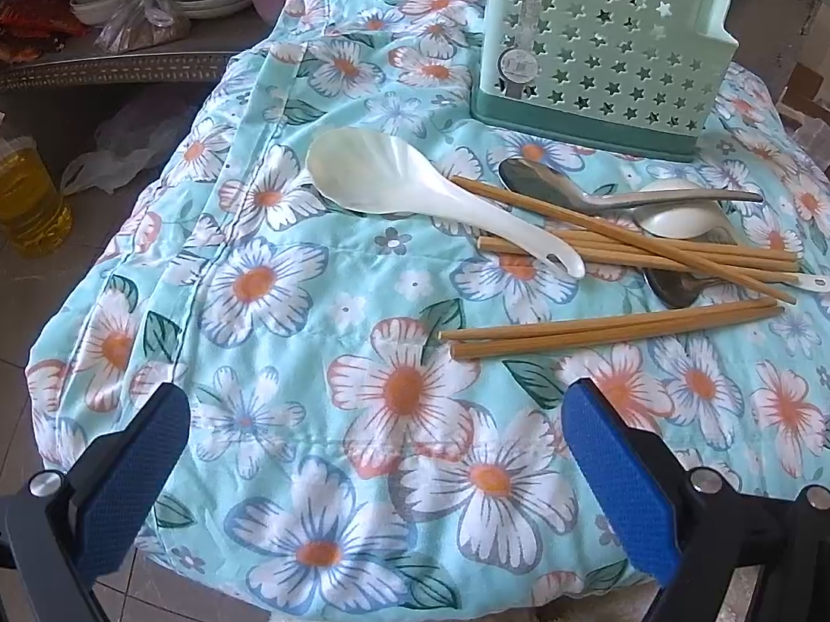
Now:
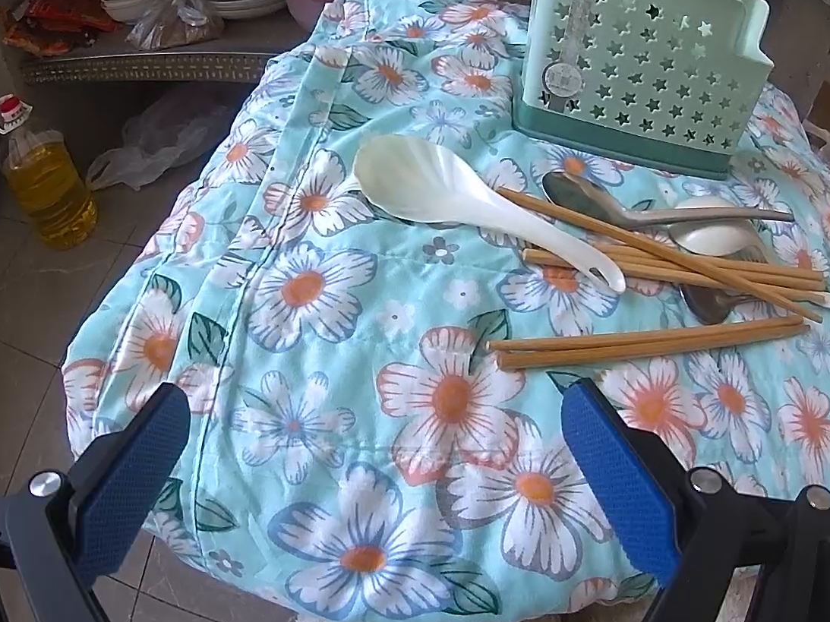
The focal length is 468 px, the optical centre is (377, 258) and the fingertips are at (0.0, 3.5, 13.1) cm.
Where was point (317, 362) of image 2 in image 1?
[267, 357]
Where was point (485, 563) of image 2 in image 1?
[441, 557]
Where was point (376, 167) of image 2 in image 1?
[328, 160]
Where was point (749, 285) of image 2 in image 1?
[717, 268]
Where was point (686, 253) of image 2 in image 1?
[649, 236]
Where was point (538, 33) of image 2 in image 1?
[492, 19]
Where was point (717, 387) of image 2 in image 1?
[684, 373]
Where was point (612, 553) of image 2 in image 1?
[574, 545]
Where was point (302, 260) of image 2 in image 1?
[254, 255]
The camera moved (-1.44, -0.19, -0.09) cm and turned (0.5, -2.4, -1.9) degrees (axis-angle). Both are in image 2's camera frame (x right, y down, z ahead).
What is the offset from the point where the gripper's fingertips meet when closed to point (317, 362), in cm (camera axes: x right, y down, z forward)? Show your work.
In image 1: (267, 357)
Lens distortion: small
Without the rotation = (267, 357) rotated by (-0.5, 2.4, 1.9) degrees = (284, 357)
Disparity in x = 284 - 317 = -33 px
Pixels from centre = 284 - 377 = -93 px
Depth = (focal length * move right - pixels from centre * move ahead) / disparity = (468 * (-1.44) - (-93) * (-0.09)) / (-33) = (-673.92 - 8.37) / (-33) = -682.29 / (-33) = 20.7 cm
Right of the camera = (x - centre x) * depth / focal length = (317 - 377) * 20.7 / 468 = -2.7 cm
Down from the camera = (y - centre y) * depth / focal length = (362 - 258) * 20.7 / 468 = 4.6 cm
Offset = (right, down, depth) - fingertips = (-2.7, 4.6, 20.7) - (0.0, 3.5, 13.1) = (-2.7, 1.1, 7.6) cm
Between the fingers? no
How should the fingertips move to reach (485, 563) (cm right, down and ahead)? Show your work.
In image 1: (441, 557)
Lens distortion: too large to triangulate
Estimated depth ≈ 14.7 cm
Right of the camera ≈ 4.1 cm
Down from the camera ≈ 11.7 cm
Offset = (right, down, depth) - fingertips = (4.1, 11.7, 14.7) - (0.0, 3.5, 13.1) = (4.1, 8.2, 1.6) cm
Between the fingers? no
